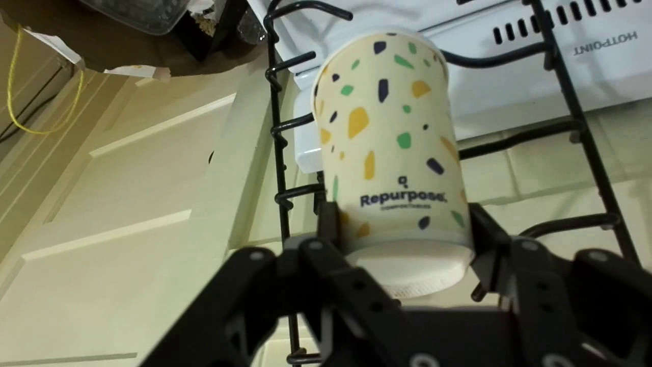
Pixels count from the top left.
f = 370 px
To reach the cup, which way would the black grate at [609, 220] need to slide across the image, right or left?
left

width of the cup more than 2.9 centimetres?
Yes.

Image question: is the black grate up or down from the cup?
down

